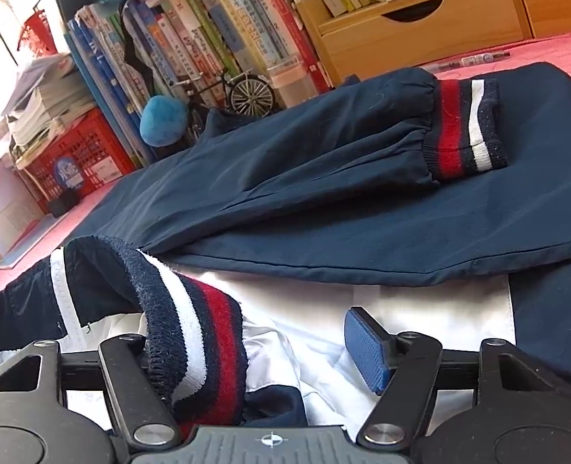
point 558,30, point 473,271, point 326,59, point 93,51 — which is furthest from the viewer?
point 93,51

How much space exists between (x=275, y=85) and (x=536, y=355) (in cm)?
44.3

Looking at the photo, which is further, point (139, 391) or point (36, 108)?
point (36, 108)

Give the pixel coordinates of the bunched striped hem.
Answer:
(200, 327)

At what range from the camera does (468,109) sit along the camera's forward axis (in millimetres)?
216

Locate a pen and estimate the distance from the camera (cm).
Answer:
(472, 60), 34.7 cm

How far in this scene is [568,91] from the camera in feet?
0.620

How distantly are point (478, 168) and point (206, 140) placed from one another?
0.929ft

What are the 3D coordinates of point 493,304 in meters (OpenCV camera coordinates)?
(0.076, 0.027, 0.128)

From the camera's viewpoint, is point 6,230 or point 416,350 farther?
point 6,230

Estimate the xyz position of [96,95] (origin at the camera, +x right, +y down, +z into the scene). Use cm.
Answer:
(-30.1, -21.9, 54.8)

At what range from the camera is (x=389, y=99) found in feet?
0.767

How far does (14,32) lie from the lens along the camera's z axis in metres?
0.746

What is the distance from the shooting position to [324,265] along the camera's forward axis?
170 millimetres

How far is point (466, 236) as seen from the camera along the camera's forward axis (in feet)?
0.472

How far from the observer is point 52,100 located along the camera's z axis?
0.532 m

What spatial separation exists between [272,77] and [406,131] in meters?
0.289

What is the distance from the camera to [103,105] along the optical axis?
559 millimetres

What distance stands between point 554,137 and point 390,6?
28.3 cm
